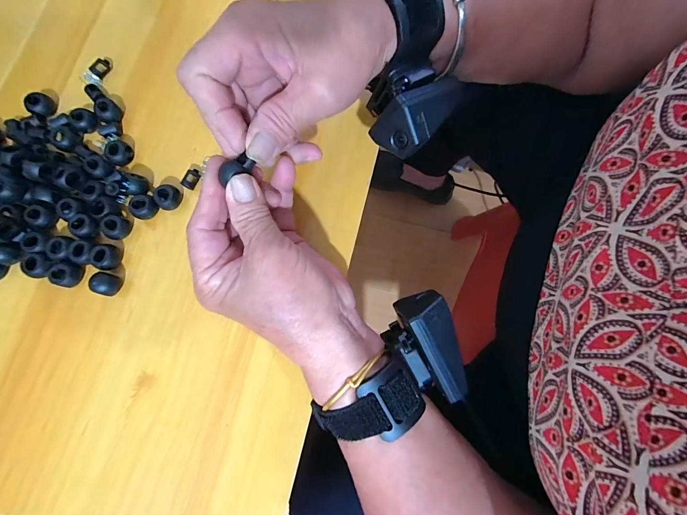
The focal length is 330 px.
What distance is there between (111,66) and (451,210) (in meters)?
0.652

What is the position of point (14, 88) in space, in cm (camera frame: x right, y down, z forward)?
(-24.9, -12.8, 24.8)

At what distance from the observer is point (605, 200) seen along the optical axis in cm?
17.4

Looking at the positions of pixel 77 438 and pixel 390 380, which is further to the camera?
pixel 77 438

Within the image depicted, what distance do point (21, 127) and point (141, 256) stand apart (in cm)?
13.2

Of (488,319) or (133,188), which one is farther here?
(488,319)

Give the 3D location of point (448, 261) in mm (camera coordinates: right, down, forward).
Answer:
(232, 9, 735)

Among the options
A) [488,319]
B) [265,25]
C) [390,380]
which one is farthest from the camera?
[488,319]

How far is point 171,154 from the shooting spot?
244mm

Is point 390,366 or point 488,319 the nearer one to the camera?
point 390,366

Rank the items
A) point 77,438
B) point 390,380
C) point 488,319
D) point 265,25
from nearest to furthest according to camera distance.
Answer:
point 265,25, point 390,380, point 77,438, point 488,319

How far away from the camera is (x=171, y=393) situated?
8.36 inches

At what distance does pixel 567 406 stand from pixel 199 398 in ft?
0.671

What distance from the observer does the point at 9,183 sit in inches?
8.37

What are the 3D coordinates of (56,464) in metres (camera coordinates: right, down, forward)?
(-0.176, 0.127, 0.202)

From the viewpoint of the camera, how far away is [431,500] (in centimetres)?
17.5

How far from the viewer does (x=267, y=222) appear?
0.582ft

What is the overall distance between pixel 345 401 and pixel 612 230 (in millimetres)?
161

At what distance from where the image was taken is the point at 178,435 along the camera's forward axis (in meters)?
0.207

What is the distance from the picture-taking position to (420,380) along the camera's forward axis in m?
0.205

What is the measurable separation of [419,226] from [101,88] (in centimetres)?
61.9

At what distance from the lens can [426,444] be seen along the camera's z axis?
0.185 metres

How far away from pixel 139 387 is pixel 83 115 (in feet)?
0.638
